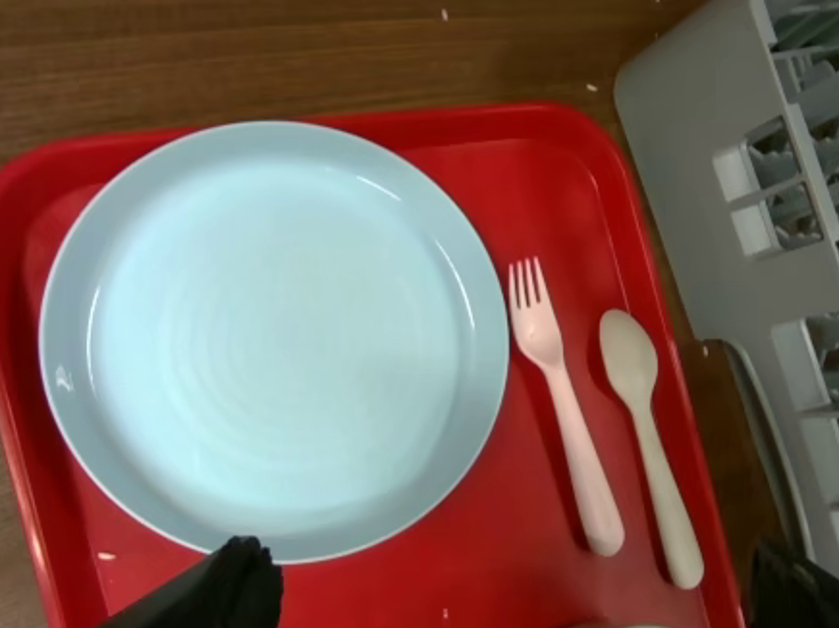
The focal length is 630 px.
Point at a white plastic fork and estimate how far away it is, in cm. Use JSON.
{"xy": [535, 324], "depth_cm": 32.0}
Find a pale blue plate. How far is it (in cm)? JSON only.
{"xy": [272, 316], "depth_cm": 27.3}
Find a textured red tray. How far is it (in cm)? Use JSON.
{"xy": [419, 615], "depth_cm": 28.7}
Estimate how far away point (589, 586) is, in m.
0.322
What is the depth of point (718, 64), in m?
0.302
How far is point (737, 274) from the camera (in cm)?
33.2
